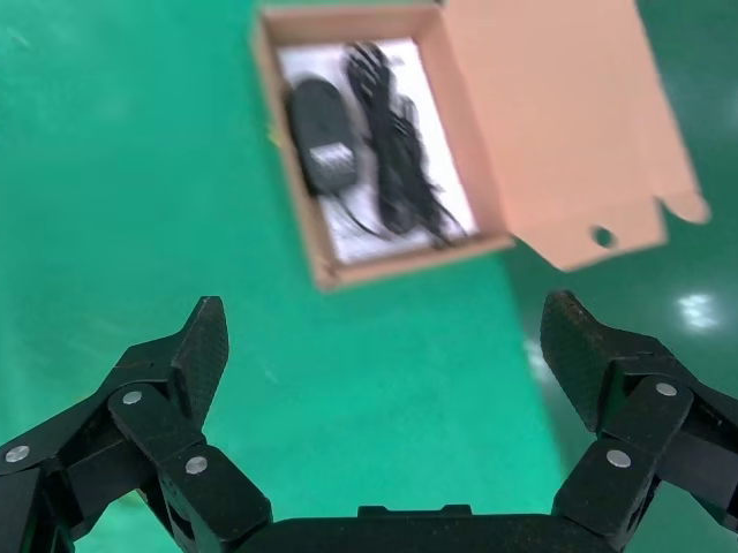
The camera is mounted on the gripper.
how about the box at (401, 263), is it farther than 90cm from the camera No
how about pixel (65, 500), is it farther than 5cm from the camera Yes
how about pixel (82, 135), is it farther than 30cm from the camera Yes
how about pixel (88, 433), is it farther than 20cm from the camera No
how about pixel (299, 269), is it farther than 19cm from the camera Yes
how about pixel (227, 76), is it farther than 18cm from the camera Yes
